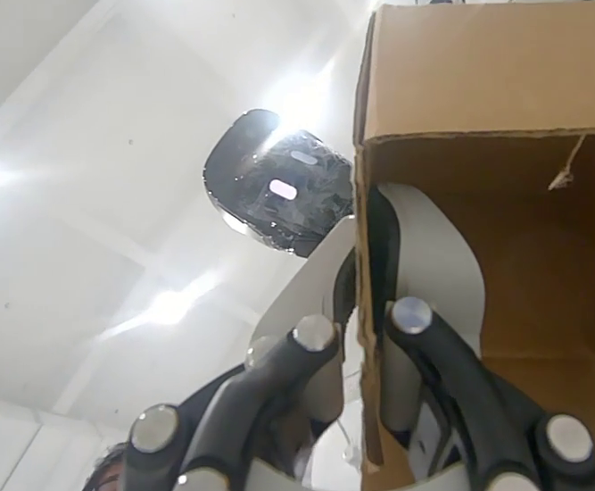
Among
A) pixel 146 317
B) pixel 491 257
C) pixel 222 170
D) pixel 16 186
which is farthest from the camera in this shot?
pixel 146 317

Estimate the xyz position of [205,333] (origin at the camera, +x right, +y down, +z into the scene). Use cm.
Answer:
(-93.7, 93.8, 478.9)

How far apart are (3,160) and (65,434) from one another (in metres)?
3.02

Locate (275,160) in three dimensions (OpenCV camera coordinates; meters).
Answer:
(-0.022, -0.107, 0.536)

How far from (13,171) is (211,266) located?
1917 mm

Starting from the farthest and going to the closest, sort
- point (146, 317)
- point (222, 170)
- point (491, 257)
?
point (146, 317) → point (222, 170) → point (491, 257)

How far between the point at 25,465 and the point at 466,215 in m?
5.86

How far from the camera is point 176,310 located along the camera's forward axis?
15.140 feet

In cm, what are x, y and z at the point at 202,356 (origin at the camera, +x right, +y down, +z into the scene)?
(-99.3, 120.8, 488.2)

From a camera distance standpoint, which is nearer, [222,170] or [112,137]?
[222,170]

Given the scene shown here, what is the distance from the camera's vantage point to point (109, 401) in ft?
15.78

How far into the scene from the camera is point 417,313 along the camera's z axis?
85 mm

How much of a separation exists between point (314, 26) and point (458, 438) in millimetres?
4529

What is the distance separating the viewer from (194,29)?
3.75 m

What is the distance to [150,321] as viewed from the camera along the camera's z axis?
15.105 ft

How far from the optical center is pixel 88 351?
4.57 m

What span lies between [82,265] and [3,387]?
147.4 centimetres

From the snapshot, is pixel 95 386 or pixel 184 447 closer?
pixel 184 447

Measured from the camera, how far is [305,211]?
52.0cm

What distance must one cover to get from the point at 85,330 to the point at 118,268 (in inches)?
29.02

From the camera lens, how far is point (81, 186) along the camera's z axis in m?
3.95

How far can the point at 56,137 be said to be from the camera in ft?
12.32
